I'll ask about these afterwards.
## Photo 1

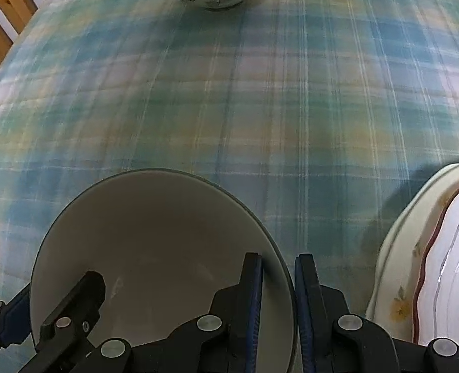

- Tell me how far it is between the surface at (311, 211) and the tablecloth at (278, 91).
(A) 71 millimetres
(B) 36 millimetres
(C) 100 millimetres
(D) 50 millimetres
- C
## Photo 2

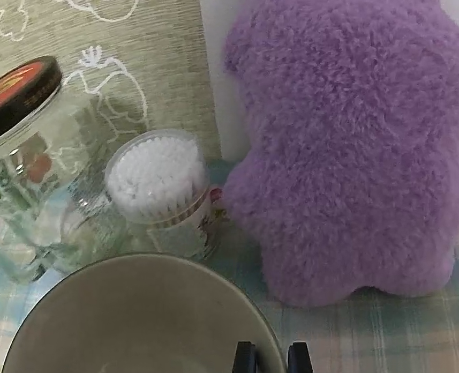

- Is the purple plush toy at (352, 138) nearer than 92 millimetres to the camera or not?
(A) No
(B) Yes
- A
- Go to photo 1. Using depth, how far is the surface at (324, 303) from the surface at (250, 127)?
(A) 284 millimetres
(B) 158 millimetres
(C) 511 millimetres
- B
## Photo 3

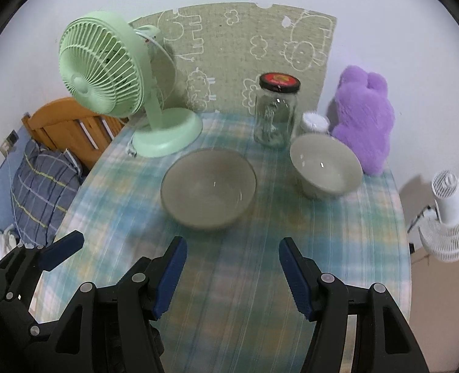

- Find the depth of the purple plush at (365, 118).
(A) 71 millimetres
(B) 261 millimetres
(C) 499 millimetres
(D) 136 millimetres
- B
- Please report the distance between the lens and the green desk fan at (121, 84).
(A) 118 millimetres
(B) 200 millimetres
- B
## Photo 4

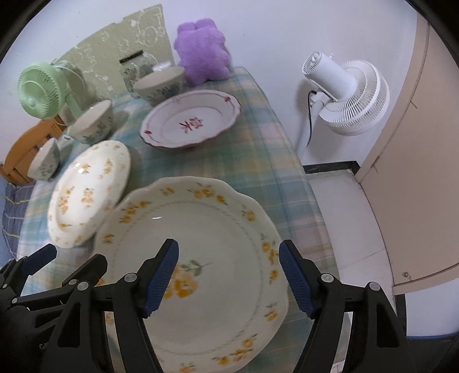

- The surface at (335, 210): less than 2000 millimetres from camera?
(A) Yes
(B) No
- A
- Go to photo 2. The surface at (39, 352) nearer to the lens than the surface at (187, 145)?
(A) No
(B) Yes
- B
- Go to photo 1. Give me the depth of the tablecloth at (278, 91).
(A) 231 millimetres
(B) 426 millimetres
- A
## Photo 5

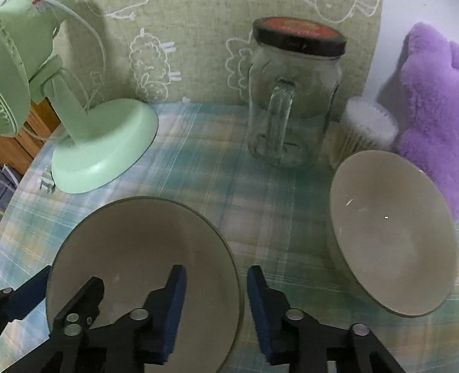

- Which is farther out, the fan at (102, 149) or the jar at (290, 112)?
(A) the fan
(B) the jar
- A
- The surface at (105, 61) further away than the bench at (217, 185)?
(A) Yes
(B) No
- A
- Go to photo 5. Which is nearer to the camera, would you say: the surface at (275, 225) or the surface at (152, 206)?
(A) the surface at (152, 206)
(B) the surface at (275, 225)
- A
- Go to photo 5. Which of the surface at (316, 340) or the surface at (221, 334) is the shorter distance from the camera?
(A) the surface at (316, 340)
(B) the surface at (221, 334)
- A
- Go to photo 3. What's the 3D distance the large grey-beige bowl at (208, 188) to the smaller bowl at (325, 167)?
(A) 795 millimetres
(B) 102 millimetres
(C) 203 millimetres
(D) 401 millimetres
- C
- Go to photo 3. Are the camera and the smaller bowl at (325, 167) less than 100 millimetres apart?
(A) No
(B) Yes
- A
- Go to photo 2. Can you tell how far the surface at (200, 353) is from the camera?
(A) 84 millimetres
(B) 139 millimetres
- B
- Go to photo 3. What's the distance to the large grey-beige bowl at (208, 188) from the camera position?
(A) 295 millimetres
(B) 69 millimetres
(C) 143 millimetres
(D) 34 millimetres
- A
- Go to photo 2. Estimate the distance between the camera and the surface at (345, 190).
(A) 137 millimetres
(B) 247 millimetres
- A
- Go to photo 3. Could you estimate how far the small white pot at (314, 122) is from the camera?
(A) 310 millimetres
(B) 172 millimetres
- A
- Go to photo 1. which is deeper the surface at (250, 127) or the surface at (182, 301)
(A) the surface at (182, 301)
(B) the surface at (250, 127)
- B
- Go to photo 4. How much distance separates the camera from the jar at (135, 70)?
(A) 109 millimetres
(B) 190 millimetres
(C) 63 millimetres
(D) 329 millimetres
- D
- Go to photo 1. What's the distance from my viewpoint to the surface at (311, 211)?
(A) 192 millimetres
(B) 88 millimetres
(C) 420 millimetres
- A
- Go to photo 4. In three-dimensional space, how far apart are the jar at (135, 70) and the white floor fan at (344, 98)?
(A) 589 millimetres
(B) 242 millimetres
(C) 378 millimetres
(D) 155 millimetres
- A
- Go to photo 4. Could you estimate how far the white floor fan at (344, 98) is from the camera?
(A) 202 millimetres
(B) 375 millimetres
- B
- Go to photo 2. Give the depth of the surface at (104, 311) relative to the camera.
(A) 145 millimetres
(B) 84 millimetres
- A
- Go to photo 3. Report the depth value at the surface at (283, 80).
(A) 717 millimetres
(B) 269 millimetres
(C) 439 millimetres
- B
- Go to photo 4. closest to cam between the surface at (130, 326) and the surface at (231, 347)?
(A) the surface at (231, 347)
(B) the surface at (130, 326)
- B
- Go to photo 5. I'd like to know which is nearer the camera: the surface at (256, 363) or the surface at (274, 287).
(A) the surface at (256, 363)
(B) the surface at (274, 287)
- A
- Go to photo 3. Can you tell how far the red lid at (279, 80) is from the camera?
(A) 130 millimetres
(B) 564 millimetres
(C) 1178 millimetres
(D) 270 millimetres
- D
